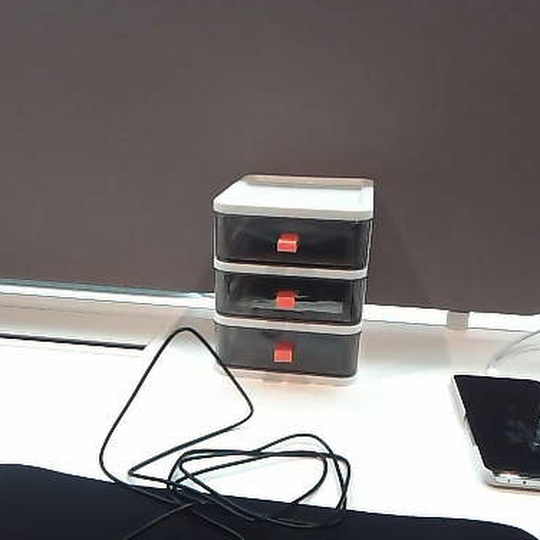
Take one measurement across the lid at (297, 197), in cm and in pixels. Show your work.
Physical size ≈ 13.0 cm
Opposite edges: (220, 194), (372, 200)
Size in the image = sqrt((372 - 220)^2 + (200 - 194)^2) = 152 px
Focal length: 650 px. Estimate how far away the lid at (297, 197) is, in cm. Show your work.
Distance from the camera = focal length * physical size / size in the image = 650 * 13.0 / 152 = 55.6 cm
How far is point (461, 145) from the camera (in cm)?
62.9
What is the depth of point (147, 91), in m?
0.659
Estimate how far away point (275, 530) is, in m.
0.380
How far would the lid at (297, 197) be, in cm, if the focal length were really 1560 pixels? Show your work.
Distance from the camera = focal length * physical size / size in the image = 1560 * 13.0 / 152 = 133.4 cm
